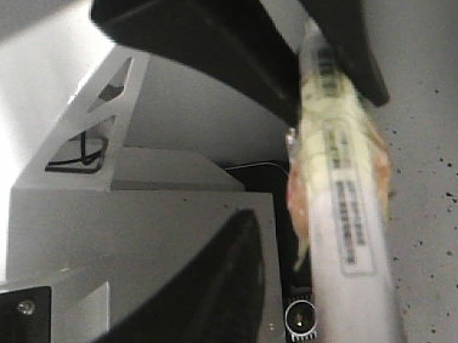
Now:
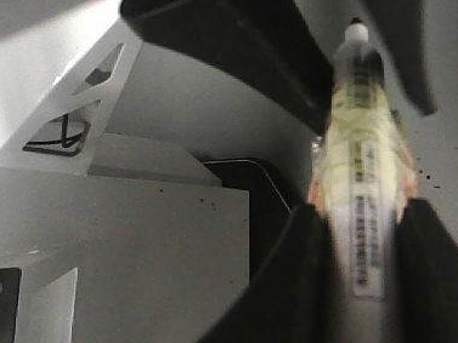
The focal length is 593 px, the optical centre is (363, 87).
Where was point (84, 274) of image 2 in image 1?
[115, 287]
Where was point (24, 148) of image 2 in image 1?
[46, 169]
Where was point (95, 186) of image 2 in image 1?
[119, 200]
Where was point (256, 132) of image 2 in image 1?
[275, 134]
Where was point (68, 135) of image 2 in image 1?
[88, 152]
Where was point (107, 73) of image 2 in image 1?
[119, 88]
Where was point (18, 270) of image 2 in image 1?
[48, 289]
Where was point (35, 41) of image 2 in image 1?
[46, 63]
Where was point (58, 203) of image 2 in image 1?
[85, 219]
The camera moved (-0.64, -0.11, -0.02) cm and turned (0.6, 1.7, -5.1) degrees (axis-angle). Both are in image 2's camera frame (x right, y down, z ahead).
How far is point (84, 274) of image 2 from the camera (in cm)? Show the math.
Same point in image 1: (115, 287)
Lens distortion: small
Corrected for the turn = (115, 287) rotated by (-0.6, -1.7, 5.1) degrees = (76, 273)
Parallax in x = 76 − 84 = -8 px, too small to triangulate
Depth by eye ≈ 54.8 cm
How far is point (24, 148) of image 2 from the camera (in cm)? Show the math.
Same point in image 1: (46, 169)
Lens distortion: too large to triangulate
Depth by eye ≈ 48.6 cm
